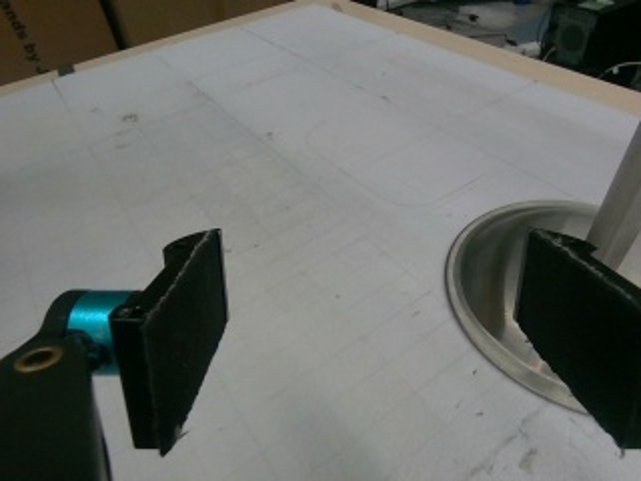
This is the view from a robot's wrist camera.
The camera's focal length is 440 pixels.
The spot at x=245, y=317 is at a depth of 0.244 metres.
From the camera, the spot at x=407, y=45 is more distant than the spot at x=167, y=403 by 0.436 metres.
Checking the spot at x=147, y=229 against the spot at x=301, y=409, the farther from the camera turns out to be the spot at x=147, y=229.
